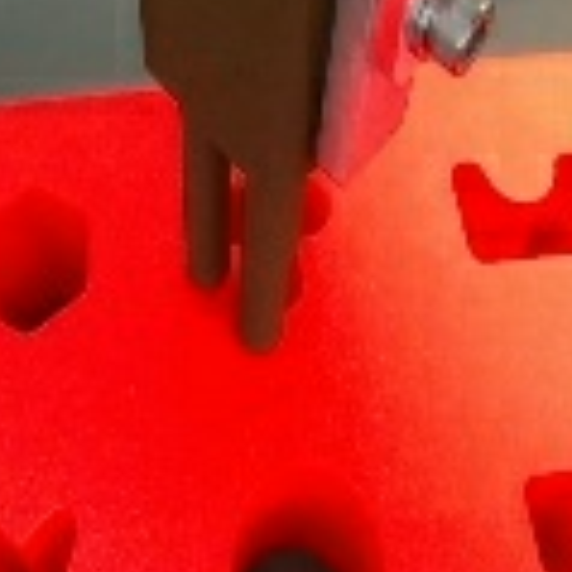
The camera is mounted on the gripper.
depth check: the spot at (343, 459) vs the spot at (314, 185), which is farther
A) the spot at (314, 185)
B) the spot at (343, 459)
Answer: A)
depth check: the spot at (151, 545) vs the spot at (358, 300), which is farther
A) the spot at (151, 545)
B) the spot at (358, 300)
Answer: B)
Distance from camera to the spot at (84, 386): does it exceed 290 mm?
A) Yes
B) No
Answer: B)
